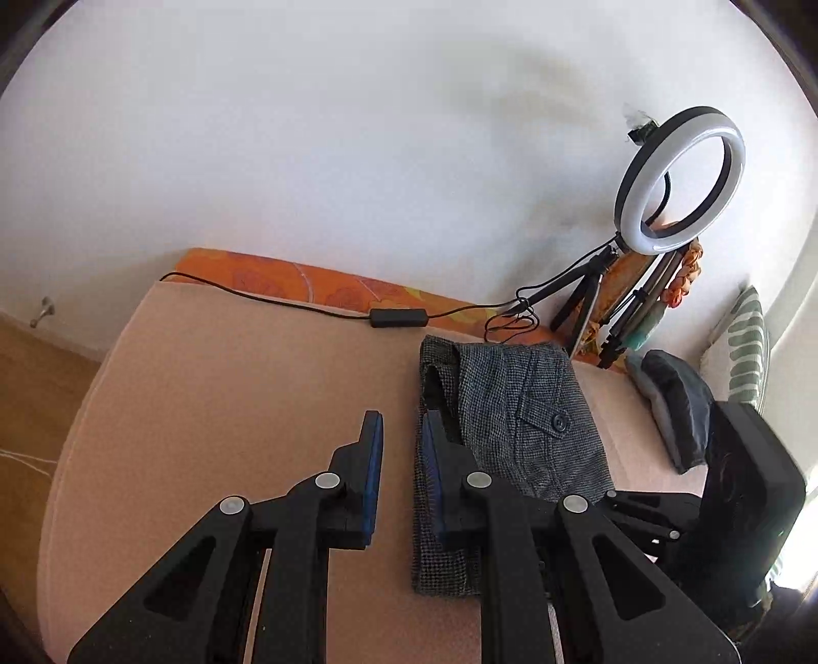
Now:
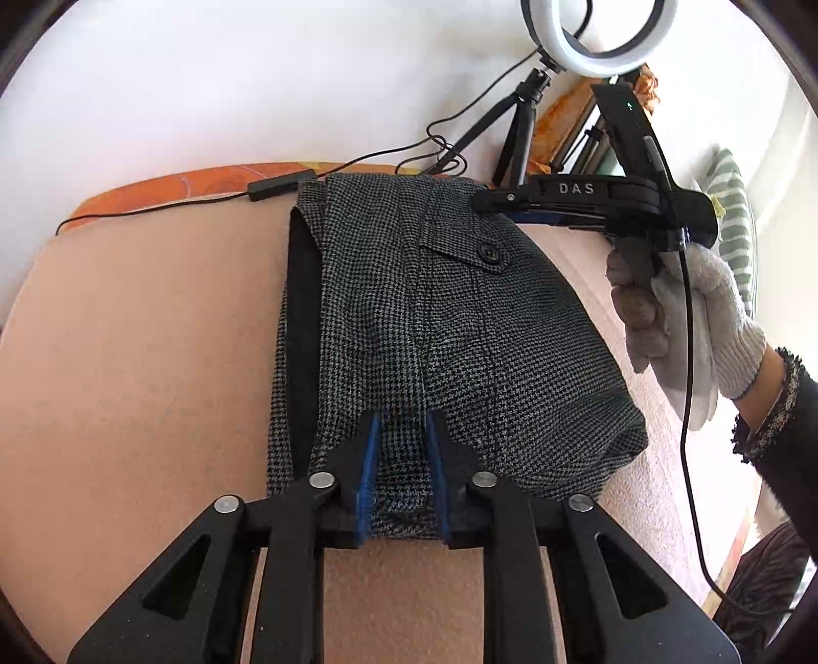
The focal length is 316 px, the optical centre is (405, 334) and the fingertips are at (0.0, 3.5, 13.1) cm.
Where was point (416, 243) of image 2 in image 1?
[514, 415]
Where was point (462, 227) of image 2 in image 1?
[547, 399]
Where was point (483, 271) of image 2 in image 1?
[552, 438]
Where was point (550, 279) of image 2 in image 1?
[593, 445]
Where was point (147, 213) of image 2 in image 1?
[272, 305]
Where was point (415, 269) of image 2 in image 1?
[513, 437]
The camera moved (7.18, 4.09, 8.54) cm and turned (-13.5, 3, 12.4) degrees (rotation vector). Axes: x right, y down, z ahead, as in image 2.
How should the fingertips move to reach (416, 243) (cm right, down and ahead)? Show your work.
In image 1: (514, 415)
Lens distortion: too large to triangulate
Depth ≈ 16.5 cm
Right of the camera ≈ 0.6 cm
Down from the camera ≈ -4.9 cm
Offset = (right, down, depth) − fingertips = (0.6, -4.9, 16.5) − (0.0, 3.5, 13.1) = (0.6, -8.4, 3.4) cm
Between the fingers? no
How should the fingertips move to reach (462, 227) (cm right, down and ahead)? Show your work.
In image 1: (547, 399)
Lens distortion: too large to triangulate
Depth ≈ 18.0 cm
Right of the camera ≈ 3.4 cm
Down from the camera ≈ -6.5 cm
Offset = (right, down, depth) − fingertips = (3.4, -6.5, 18.0) − (0.0, 3.5, 13.1) = (3.4, -10.0, 4.9) cm
Between the fingers? no
